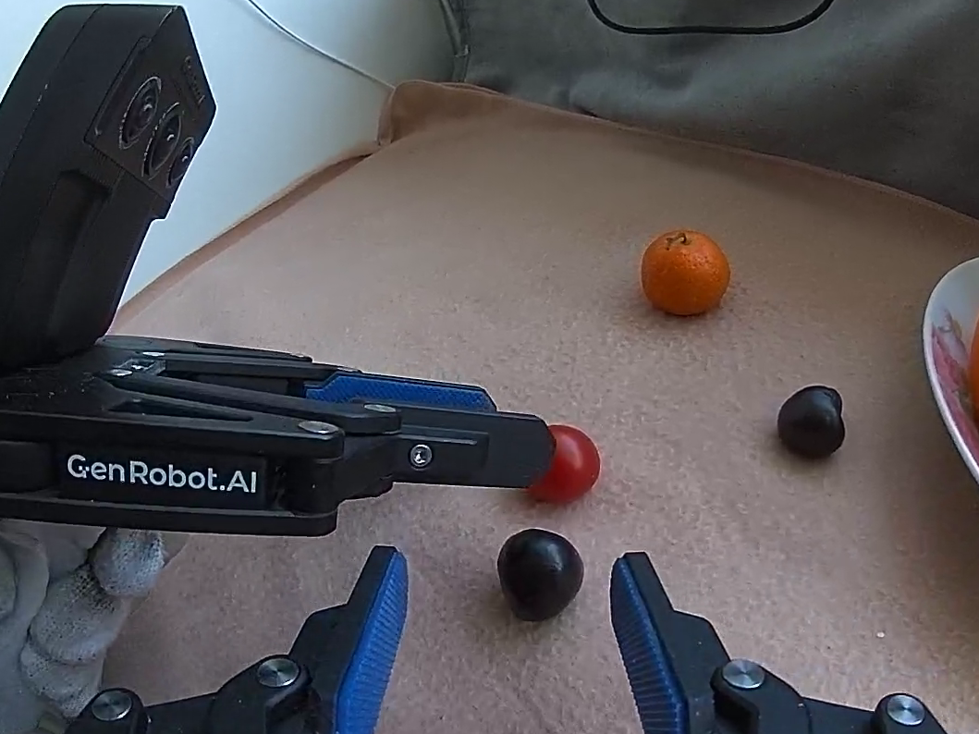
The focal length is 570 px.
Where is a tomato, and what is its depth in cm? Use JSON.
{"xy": [570, 464], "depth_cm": 16.9}
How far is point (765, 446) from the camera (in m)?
0.18
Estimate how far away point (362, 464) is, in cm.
10.8
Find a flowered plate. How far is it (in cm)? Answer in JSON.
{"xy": [952, 392], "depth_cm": 14.0}
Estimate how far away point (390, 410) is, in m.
0.12
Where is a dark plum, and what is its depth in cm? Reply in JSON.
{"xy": [539, 574], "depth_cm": 14.1}
